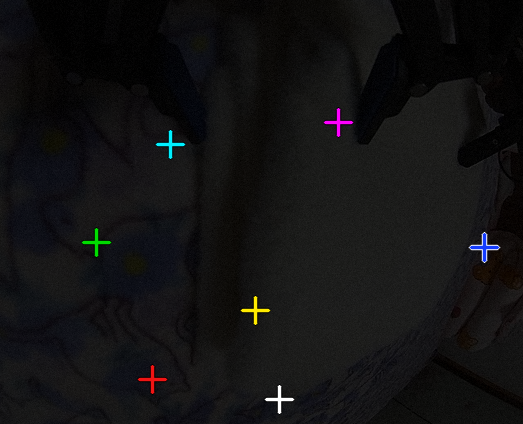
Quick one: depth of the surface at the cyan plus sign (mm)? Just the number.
111
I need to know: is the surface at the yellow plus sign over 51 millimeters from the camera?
yes
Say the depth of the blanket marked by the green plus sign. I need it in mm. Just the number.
100
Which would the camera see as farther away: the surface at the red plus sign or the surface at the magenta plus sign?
surface at the red plus sign
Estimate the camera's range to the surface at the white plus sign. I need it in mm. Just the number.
228
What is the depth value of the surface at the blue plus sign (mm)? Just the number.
923
